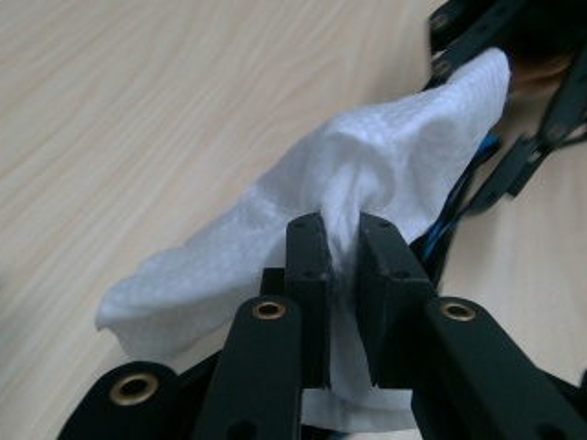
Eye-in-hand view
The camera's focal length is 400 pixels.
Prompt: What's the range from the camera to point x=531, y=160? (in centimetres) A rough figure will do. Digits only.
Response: 16

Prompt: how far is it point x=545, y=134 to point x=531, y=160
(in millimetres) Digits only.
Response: 11

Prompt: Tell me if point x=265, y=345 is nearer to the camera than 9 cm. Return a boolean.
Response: True

